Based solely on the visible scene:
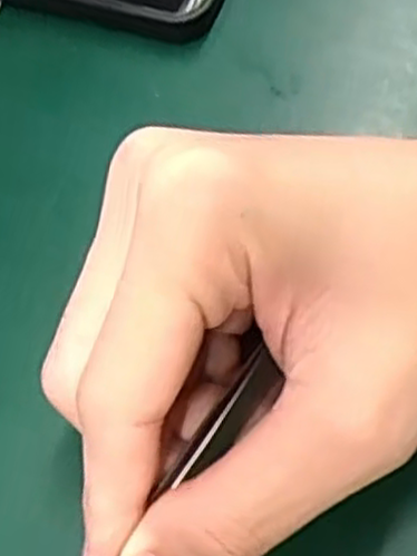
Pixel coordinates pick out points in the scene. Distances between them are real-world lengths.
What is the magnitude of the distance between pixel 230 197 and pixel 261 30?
6.09 inches

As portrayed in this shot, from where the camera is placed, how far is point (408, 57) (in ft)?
0.950

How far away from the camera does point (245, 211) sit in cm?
16.0

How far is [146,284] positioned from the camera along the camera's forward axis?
0.537 feet

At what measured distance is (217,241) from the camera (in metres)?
0.161

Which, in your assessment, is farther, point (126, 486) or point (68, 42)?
point (68, 42)

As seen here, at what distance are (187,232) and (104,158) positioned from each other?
116 millimetres

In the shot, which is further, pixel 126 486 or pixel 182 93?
pixel 182 93

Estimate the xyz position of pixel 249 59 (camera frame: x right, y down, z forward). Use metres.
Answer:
(0.014, -0.074, 0.293)

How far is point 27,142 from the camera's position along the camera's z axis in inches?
10.81

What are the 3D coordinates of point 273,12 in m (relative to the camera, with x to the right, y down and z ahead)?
(0.023, -0.092, 0.301)

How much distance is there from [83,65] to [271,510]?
183mm

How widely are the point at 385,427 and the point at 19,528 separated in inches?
4.00

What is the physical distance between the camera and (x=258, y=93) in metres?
0.286

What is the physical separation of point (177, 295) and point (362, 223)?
40 mm

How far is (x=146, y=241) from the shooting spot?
16.3 cm

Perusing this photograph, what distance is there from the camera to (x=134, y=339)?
16.6cm

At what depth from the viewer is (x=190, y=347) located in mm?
167

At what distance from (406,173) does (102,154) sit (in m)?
0.120

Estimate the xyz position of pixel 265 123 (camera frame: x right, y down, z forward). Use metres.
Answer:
(0.019, -0.051, 0.284)
